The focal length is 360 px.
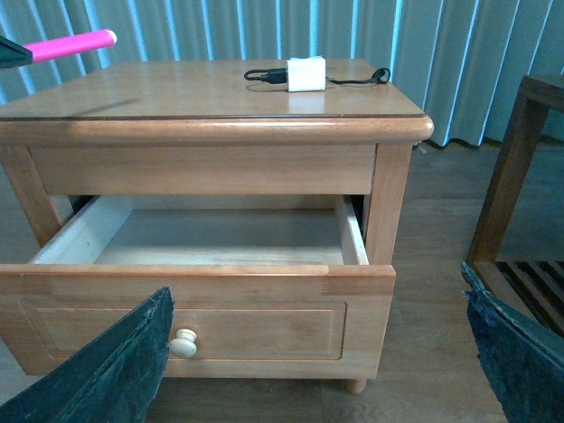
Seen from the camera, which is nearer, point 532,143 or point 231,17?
point 532,143

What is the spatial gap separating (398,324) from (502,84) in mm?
1260

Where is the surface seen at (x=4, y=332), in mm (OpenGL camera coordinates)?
(-274, -119, -352)

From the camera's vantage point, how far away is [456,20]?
136.9 cm

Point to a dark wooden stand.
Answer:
(510,172)

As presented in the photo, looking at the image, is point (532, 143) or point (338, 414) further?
point (532, 143)

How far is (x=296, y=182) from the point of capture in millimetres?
397

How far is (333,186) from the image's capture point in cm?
39.8

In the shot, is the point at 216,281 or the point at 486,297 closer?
the point at 486,297

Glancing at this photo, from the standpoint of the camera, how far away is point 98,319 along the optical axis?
33.7 centimetres

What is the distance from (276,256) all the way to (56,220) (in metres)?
0.279

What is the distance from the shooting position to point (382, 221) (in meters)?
0.421

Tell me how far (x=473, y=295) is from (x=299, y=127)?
28.1 centimetres

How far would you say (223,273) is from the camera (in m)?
0.305

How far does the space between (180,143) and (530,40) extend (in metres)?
1.548

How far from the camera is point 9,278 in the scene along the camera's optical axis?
1.041ft

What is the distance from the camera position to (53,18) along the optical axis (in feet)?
4.269

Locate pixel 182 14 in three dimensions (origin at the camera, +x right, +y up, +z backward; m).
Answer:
(-0.372, 0.737, -1.343)

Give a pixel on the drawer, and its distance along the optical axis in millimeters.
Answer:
(189, 298), 318 millimeters
